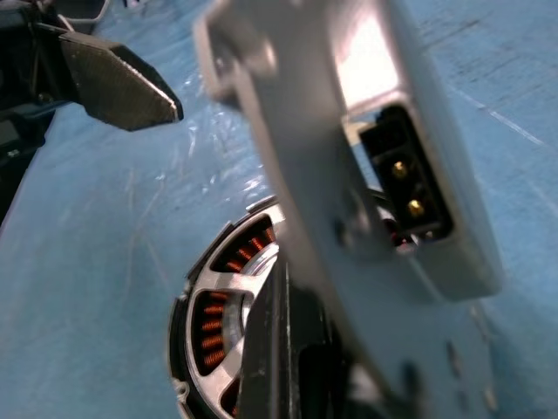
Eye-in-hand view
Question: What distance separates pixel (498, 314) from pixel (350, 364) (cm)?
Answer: 8.0 centimeters

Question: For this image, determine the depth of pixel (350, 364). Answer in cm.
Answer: 6.0 centimeters

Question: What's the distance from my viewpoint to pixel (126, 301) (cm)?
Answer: 17.5 centimeters

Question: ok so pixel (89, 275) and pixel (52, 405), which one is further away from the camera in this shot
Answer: pixel (89, 275)

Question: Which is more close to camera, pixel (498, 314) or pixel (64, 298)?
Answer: pixel (498, 314)

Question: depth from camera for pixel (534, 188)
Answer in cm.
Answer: 13.6 centimeters

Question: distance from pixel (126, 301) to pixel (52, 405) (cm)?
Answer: 5.2 centimeters

